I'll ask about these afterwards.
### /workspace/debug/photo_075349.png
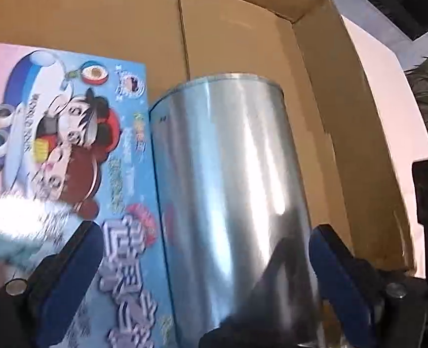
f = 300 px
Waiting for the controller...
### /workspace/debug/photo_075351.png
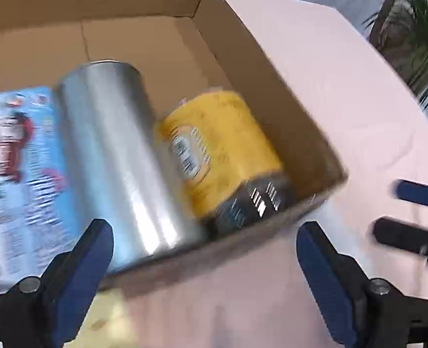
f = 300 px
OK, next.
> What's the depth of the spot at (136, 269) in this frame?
0.173 meters
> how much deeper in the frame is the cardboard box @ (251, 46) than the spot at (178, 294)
0.096 meters
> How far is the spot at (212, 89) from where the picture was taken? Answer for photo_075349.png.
0.148 meters
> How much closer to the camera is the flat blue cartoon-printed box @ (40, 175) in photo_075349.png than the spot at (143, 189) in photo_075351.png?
0.067 meters
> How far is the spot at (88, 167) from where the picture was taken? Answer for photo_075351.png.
0.197 meters
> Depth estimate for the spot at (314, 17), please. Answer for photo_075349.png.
0.318 meters
